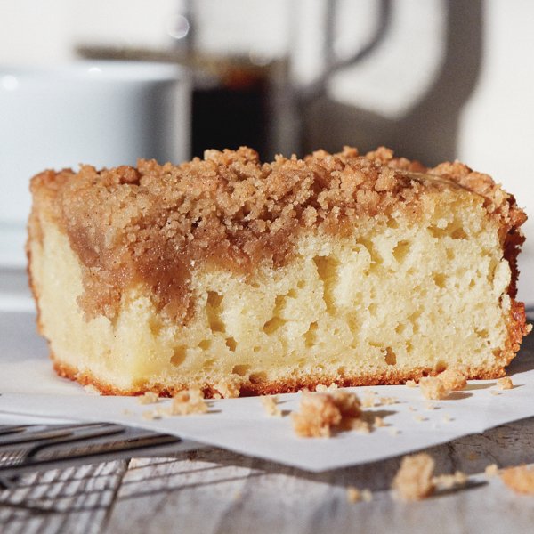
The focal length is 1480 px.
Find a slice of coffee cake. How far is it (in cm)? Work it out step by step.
Position in the image: (273, 272)
Opposite edges: (31, 276), (515, 272)
Apparent span = sqrt((515 - 31)^2 + (276 - 272)^2) = 484 px
True span: about 10.3 cm
Distance from the camera = focal length * true span / apparent span = 1480 * 10.3 / 484 = 31.5 cm
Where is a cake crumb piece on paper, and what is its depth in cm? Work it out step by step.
Position in the image: (327, 414)
Opposite edges: (293, 421), (360, 407)
Apparent span = sqrt((360 - 293)^2 + (421 - 407)^2) = 68 px
True span: about 1.3 cm
Distance from the camera = focal length * true span / apparent span = 1480 * 1.3 / 68 = 28.3 cm
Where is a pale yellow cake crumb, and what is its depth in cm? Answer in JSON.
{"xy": [415, 477], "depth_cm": 26.2}
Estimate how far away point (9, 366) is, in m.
0.332
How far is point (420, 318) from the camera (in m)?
0.322
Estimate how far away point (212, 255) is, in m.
0.304
